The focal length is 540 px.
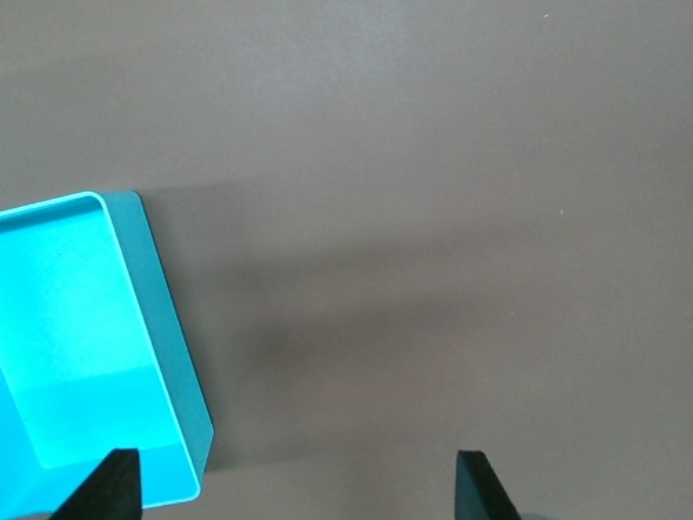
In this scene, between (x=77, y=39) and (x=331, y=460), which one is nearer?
(x=77, y=39)

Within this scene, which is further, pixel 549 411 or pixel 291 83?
pixel 549 411

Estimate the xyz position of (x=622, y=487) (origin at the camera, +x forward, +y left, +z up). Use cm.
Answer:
(65.6, -33.7, -27.8)

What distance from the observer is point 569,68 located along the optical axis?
522 mm

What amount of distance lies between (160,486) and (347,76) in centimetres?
46.7

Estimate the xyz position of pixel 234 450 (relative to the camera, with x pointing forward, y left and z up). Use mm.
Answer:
(639, 135, -229)

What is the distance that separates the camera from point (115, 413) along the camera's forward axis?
0.618 m

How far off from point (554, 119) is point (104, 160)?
1.507 feet

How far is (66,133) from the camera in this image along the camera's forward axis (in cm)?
53.5

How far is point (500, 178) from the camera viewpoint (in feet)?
1.808

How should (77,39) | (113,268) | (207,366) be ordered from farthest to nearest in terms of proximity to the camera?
(207,366) → (113,268) → (77,39)

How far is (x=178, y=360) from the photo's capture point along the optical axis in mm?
564

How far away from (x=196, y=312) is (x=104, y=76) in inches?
10.24

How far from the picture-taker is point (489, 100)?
53.0 centimetres

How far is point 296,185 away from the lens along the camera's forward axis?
0.552 meters

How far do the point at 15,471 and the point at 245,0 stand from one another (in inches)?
22.33

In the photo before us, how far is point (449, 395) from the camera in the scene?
0.619 metres

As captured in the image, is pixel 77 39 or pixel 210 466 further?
pixel 210 466

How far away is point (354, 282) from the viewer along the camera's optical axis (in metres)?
0.581

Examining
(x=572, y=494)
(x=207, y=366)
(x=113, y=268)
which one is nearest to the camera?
(x=113, y=268)

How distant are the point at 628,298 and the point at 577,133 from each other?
0.631 feet

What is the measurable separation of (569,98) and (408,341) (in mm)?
301

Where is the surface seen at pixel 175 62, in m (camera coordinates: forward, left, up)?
(0.518, 0.168, 0.193)
